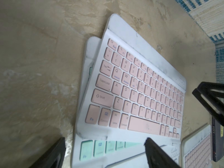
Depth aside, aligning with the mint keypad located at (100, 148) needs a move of 0.3 inches to the left and 1.1 inches down.
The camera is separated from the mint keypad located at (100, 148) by 4.4 inches.
